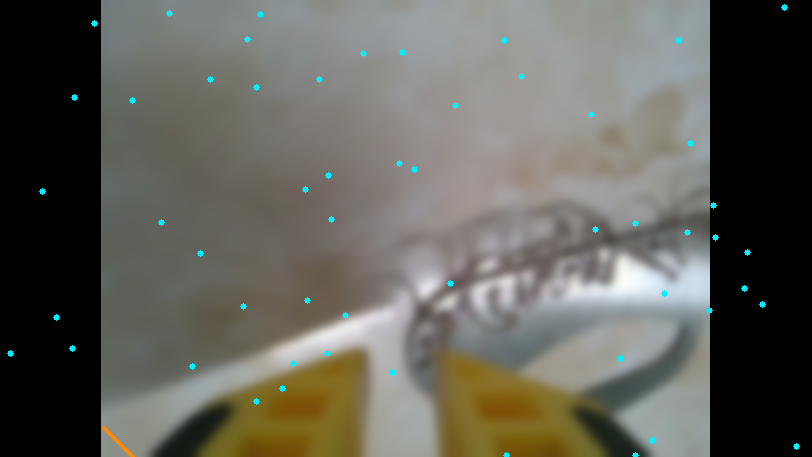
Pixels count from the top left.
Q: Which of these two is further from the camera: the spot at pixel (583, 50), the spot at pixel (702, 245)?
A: The spot at pixel (702, 245).
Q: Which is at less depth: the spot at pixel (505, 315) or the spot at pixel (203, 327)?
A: The spot at pixel (203, 327).
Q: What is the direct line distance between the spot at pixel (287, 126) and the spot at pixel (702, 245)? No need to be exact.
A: About 17 cm.
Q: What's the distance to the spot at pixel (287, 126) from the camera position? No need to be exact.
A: About 9 cm.
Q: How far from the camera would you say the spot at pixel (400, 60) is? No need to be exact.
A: About 10 cm.
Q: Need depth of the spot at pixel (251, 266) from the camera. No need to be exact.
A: About 10 cm.
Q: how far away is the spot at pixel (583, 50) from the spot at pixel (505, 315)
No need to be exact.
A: About 9 cm.
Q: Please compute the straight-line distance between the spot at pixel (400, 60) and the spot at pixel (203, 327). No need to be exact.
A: About 8 cm.
